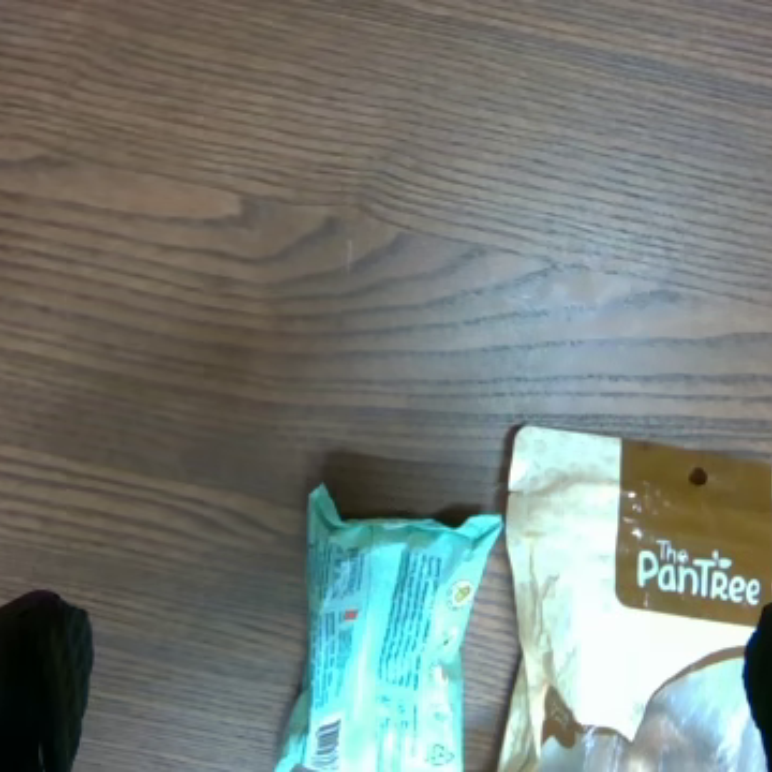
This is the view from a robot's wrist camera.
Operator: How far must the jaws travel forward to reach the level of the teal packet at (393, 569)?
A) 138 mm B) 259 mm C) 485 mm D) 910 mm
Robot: A) 138 mm
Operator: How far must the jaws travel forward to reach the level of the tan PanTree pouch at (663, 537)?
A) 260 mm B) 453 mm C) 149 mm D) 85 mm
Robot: C) 149 mm
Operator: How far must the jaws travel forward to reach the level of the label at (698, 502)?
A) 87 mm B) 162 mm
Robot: B) 162 mm
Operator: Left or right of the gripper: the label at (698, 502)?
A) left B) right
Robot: B) right
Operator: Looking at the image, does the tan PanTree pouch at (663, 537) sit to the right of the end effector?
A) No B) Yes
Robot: B) Yes
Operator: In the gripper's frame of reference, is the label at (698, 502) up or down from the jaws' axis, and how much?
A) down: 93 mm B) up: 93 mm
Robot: A) down: 93 mm
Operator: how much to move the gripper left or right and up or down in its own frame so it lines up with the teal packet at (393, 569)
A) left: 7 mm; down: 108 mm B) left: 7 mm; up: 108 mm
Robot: A) left: 7 mm; down: 108 mm
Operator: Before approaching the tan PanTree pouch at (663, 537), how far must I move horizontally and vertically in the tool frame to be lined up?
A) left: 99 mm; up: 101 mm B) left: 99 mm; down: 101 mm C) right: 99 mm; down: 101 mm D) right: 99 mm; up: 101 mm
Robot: C) right: 99 mm; down: 101 mm
